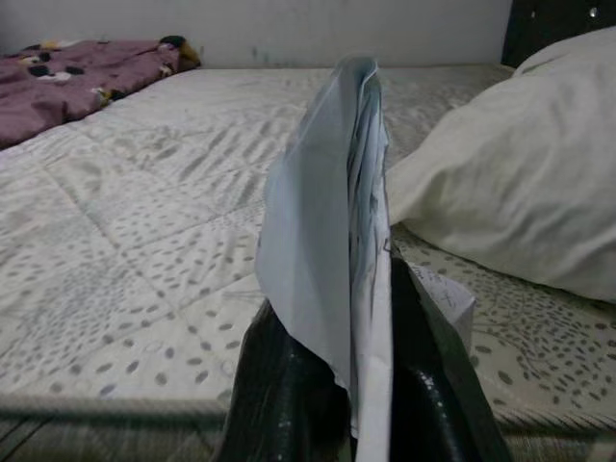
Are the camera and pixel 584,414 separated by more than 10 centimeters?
Yep
